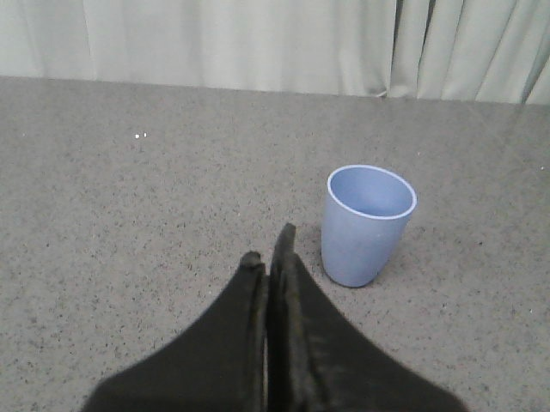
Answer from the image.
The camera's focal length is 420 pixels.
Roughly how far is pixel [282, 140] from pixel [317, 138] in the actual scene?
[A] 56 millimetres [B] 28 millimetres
A
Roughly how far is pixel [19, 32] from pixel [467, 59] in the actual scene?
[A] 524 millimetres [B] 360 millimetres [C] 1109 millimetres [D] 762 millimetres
D
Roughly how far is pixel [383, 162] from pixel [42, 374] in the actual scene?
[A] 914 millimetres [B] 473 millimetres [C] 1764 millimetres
B
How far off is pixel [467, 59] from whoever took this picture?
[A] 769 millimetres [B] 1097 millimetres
A
